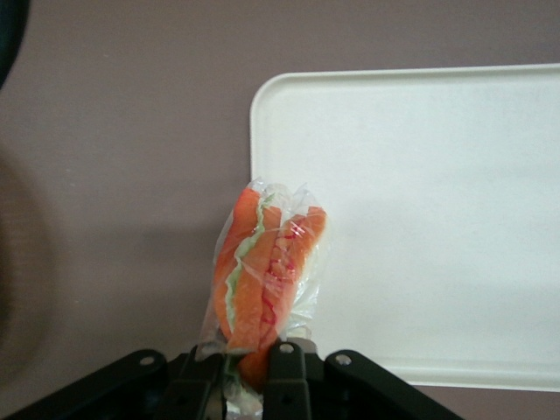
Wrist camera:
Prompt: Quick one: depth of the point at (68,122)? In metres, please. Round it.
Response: I'd estimate 0.31 m.

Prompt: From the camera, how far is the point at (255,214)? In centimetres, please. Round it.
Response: Approximately 17 cm.

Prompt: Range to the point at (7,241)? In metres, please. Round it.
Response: It's roughly 0.33 m from the lens.

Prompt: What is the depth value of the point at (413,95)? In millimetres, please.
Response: Depth: 281 mm.

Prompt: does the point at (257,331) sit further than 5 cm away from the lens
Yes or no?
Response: Yes

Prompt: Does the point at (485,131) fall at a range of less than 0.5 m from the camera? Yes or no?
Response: Yes

